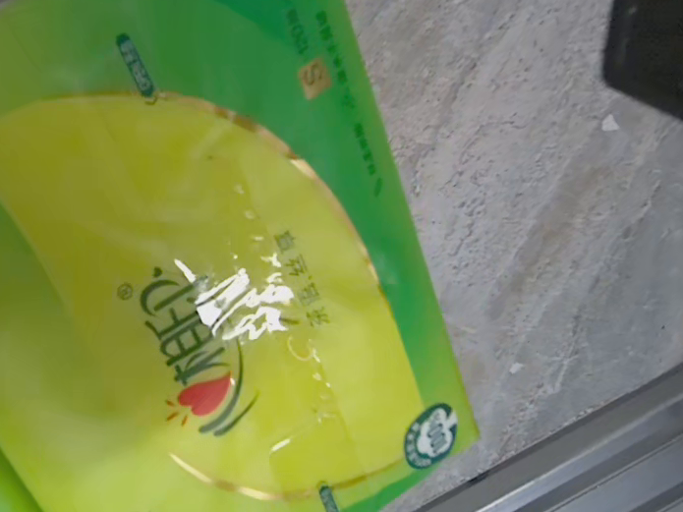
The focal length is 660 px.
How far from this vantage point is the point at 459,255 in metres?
0.229

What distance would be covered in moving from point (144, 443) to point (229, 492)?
2.2 centimetres

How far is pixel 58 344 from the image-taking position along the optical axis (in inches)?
4.30

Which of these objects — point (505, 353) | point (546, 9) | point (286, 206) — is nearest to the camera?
point (286, 206)

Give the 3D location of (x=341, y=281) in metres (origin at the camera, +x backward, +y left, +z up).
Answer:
(-0.135, 0.002, -0.005)

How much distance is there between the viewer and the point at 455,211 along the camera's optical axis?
8.78 inches

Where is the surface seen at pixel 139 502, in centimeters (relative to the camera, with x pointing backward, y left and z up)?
(-12.6, 4.1, -4.6)

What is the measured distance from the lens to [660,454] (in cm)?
30.1

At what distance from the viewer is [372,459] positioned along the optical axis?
151 mm

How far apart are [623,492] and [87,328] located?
0.252 m

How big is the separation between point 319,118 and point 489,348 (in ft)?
0.471

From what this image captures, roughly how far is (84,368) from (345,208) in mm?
57

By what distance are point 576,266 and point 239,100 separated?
0.169 meters

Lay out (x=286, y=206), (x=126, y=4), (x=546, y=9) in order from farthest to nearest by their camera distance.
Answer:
(x=546, y=9) > (x=286, y=206) > (x=126, y=4)

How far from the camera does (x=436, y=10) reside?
19.9 cm

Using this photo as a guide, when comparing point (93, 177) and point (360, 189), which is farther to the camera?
point (360, 189)

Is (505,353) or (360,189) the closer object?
(360,189)

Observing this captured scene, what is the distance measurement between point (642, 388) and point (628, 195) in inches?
3.02

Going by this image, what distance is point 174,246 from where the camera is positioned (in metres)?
0.115

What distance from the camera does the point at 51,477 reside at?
4.59 inches

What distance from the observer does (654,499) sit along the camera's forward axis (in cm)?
30.9

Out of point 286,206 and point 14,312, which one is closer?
point 14,312

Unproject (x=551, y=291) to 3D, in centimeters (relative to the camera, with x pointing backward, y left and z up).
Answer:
(-25.1, -6.7, -1.1)
